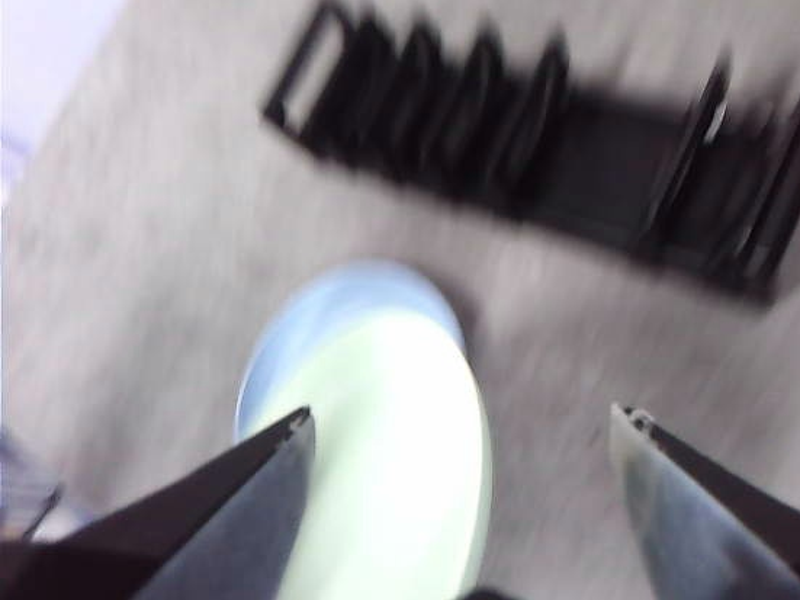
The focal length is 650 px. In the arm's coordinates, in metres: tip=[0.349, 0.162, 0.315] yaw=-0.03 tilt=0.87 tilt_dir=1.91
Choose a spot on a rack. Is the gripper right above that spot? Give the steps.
Rack: pixel (582, 154)
Going straight down, the gripper lands at: (668, 536)
Offset right in the picture ≈ -0.029 m
Offset up in the picture ≈ 0.260 m
Picture right, in the arm's axes = (cos(yaw), sin(yaw)) = (cos(-0.03), sin(-0.03)) = (1.000, -0.030)
Picture up, in the arm's axes = (-sin(yaw), cos(yaw)) = (0.030, 1.000)
Move = offset right * picture right + offset up * picture up = -0.029 * (1.000, -0.030) + 0.260 * (0.030, 1.000) = (-0.021, 0.261) m
Target = tip + move = (0.349, 0.162) + (-0.021, 0.261) = (0.328, 0.423) m
Distance to move = sqrt((-0.021)^2 + 0.261^2) = 0.262 m
Lined up (within 0.02 m)? 0.262 >= 0.02, so no
